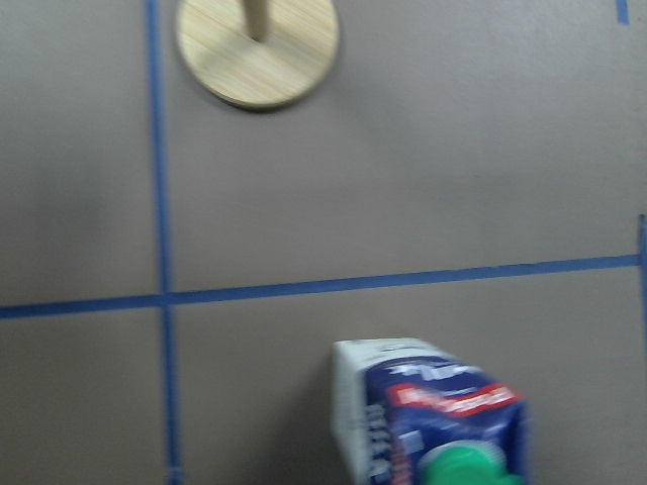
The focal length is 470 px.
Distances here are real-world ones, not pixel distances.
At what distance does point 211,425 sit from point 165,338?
0.075 m

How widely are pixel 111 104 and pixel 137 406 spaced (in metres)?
0.227

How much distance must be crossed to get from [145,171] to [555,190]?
0.323 m

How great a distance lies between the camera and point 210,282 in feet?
1.172

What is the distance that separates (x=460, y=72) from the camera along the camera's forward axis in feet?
1.230

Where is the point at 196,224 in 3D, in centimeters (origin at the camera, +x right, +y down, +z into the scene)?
(-9.7, -1.6, 35.7)

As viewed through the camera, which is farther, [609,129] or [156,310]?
[609,129]

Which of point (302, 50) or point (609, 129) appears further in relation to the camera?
point (609, 129)

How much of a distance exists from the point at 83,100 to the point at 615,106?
1.380 feet

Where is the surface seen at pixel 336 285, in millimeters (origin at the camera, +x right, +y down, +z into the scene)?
(9, 31, 365)

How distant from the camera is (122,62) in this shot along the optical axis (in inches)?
13.89

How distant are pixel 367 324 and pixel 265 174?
0.463 feet

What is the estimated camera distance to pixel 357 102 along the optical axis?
1.207 feet

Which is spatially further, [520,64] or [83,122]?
[520,64]

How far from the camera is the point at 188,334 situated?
1.166 feet

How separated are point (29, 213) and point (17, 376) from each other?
12.1 centimetres

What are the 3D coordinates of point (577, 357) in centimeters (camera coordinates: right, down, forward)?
(20.6, 9.1, 38.2)

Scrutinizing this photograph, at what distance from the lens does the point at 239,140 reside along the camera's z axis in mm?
360

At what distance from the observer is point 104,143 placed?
1.153 feet

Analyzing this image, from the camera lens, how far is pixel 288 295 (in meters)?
0.362

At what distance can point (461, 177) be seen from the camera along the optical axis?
0.374 metres
